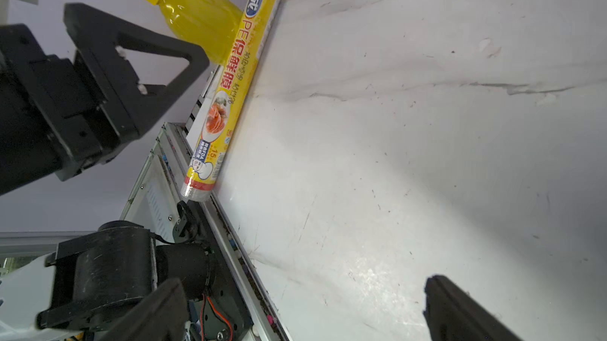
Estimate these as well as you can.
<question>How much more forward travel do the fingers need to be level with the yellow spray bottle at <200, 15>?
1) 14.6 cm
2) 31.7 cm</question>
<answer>2</answer>
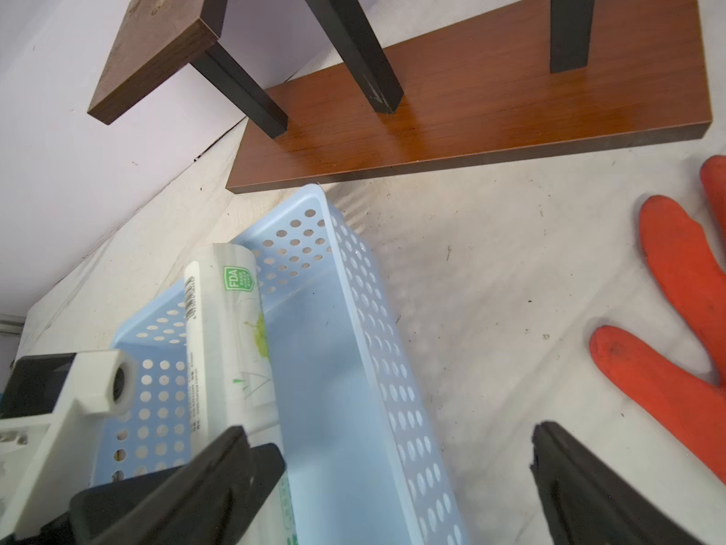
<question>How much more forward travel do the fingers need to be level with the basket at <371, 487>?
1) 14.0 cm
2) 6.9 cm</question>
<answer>2</answer>
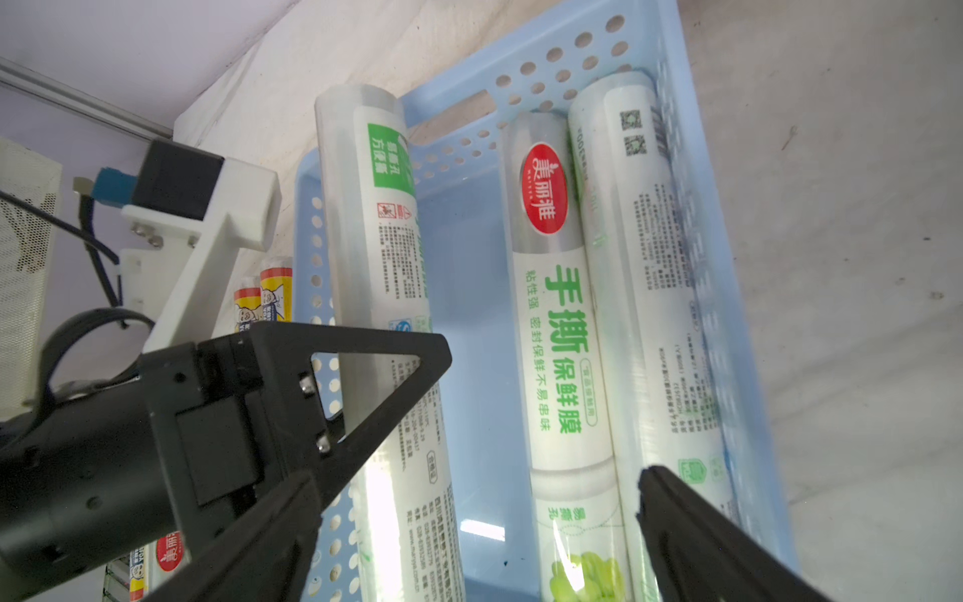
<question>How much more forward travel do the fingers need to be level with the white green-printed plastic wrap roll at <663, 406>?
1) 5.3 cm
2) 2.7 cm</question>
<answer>1</answer>
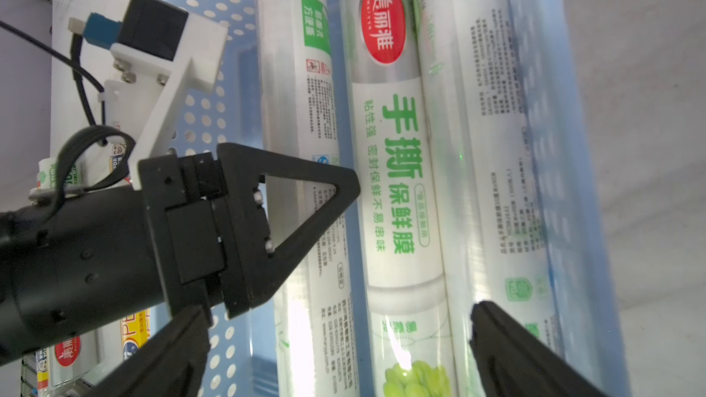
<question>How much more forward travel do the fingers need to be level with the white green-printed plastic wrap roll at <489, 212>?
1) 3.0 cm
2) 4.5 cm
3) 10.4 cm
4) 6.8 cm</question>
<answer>2</answer>
